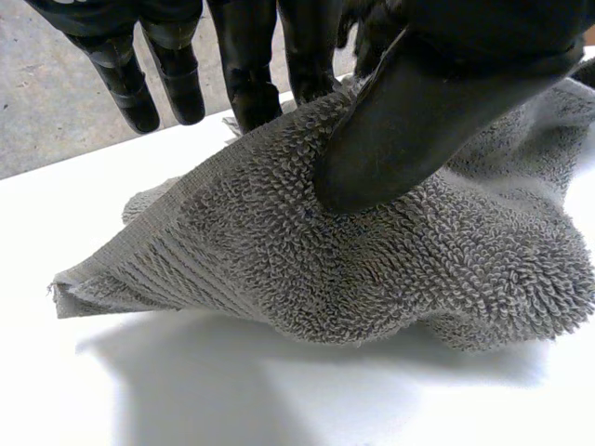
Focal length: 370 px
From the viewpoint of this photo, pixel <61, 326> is 8 inches away.
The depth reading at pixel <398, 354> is 6 inches.
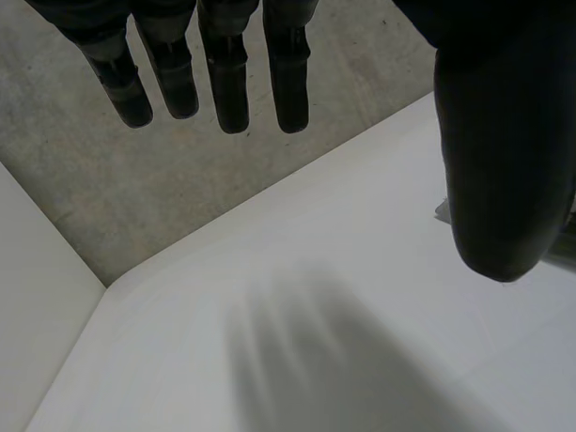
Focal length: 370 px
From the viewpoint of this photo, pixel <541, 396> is 6 inches away.
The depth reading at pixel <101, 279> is 26 inches.
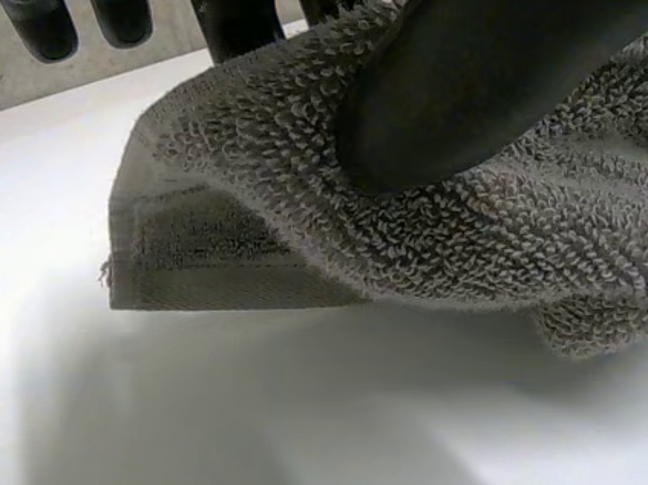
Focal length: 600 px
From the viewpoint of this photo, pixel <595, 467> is 6 inches away.
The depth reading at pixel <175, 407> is 7 inches.
